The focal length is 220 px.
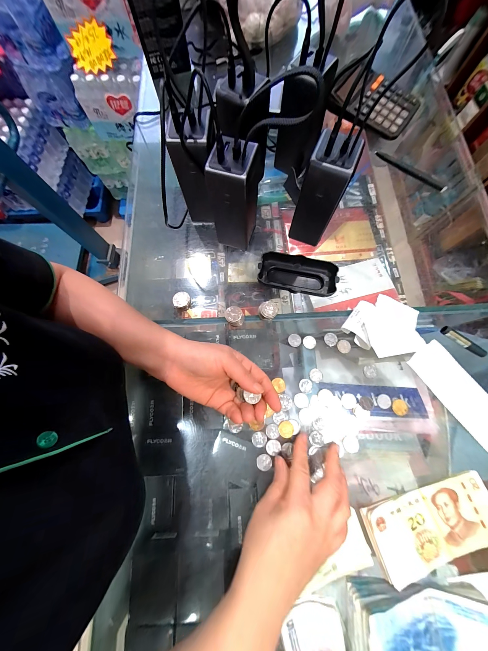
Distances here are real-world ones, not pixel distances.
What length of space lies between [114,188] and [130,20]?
0.770 metres

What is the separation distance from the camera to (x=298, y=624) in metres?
0.229

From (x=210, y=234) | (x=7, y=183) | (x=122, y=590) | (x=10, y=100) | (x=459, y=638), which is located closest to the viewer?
(x=459, y=638)

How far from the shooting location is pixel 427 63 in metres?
1.181

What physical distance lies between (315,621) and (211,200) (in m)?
0.505

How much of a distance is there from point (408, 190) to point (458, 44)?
25.92 inches

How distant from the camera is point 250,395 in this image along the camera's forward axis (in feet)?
0.842

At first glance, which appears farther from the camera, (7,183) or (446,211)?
(446,211)

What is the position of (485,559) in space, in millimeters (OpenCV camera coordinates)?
(980, 949, 879)

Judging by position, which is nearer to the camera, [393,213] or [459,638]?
[459,638]

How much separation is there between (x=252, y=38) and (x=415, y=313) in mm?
592

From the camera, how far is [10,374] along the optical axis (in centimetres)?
16.3

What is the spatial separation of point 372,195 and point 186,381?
686 millimetres

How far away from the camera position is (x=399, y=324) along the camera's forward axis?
31.0 cm

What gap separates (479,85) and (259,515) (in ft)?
5.802

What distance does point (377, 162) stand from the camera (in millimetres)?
1486

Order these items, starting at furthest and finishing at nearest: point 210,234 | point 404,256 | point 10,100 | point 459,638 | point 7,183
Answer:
point 404,256, point 10,100, point 7,183, point 210,234, point 459,638

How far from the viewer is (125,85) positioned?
84.2 centimetres

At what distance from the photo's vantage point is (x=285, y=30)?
430mm

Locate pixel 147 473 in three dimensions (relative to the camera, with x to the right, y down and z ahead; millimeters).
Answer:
(-146, 225, 330)

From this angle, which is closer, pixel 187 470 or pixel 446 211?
pixel 187 470

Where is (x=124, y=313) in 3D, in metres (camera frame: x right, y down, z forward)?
(-0.150, -0.015, 0.273)

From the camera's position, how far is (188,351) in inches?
9.47
